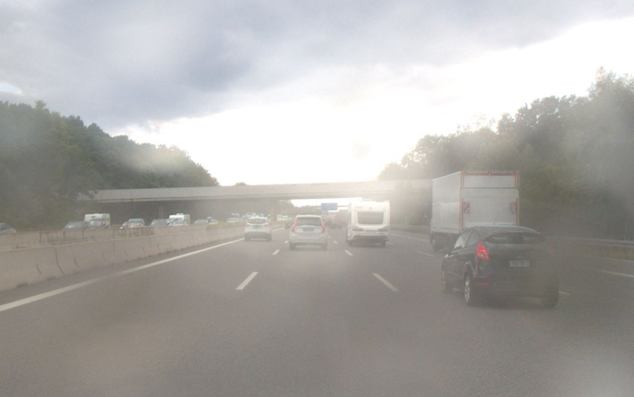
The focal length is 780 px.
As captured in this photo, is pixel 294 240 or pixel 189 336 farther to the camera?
pixel 294 240

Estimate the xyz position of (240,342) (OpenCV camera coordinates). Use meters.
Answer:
(-0.99, 1.78, 10.16)

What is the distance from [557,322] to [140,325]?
6.69 meters

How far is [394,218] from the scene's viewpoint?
146 ft

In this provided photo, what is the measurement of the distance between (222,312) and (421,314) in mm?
3421

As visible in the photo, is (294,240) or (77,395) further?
(294,240)

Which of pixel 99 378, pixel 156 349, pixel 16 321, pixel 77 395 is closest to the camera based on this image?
pixel 77 395

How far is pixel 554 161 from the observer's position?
31682 mm

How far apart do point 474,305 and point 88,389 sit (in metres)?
7.45

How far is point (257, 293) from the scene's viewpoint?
17.1 m

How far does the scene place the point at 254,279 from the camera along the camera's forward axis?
21309 mm

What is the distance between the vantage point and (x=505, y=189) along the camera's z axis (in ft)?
105

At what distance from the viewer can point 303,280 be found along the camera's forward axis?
20.4 meters

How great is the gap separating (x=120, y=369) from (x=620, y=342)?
21.7ft

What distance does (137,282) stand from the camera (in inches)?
762

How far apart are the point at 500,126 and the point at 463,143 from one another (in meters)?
1.65

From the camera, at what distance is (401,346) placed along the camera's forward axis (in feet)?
33.0

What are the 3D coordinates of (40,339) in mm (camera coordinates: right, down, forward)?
(-3634, 1762, 10319)

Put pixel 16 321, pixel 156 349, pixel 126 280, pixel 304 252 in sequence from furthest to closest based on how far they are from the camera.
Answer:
pixel 304 252 → pixel 126 280 → pixel 16 321 → pixel 156 349

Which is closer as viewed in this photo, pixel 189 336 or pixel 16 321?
pixel 189 336

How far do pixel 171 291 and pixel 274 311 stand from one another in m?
4.82

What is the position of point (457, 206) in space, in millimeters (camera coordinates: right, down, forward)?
(5749, 302, 32081)

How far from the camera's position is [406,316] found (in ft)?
42.7
